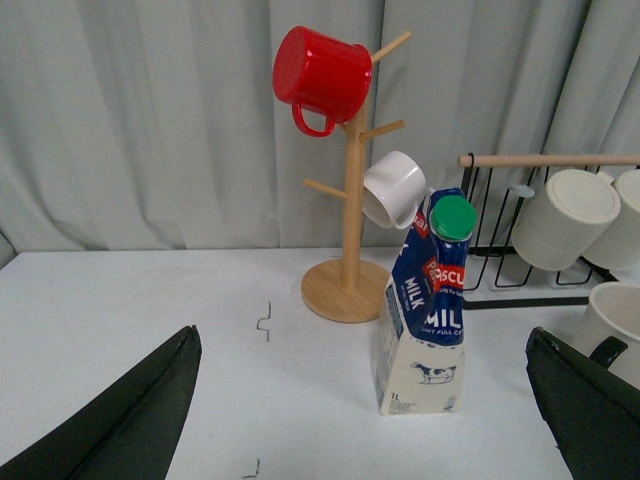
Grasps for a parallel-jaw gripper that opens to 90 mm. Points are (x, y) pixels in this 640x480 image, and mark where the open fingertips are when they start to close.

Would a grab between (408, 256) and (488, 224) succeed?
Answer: Yes

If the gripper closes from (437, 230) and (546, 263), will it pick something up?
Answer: No

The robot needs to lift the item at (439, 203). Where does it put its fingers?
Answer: [[395, 224], [494, 234]]

